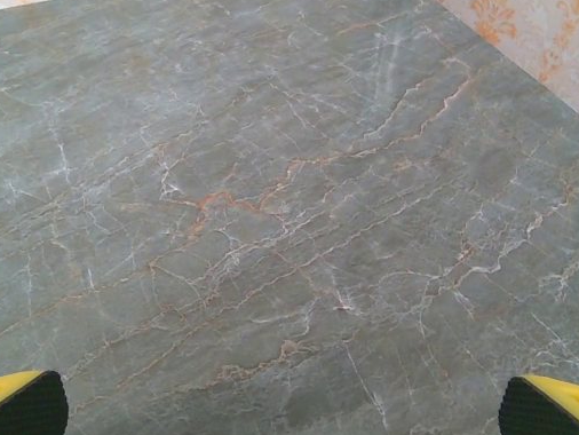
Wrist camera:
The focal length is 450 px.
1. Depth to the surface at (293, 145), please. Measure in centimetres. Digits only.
23.6
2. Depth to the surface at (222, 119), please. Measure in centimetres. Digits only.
25.2
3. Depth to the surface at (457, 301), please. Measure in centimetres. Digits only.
17.5
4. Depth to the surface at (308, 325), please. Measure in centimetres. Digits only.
17.0
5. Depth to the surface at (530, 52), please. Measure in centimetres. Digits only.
35.0
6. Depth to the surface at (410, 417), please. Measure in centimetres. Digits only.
14.8
